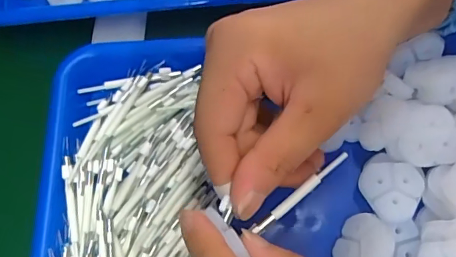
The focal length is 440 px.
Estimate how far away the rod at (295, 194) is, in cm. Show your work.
Edge pixels: (254, 233), (347, 153)
Physical span ≈ 6.1 cm
Span in the image = sqrt((347 - 254)^2 + (233 - 153)^2) = 123 px
Depth = focal length * physical span / span in the image = 440 * 6.1 / 123 = 21.8 cm
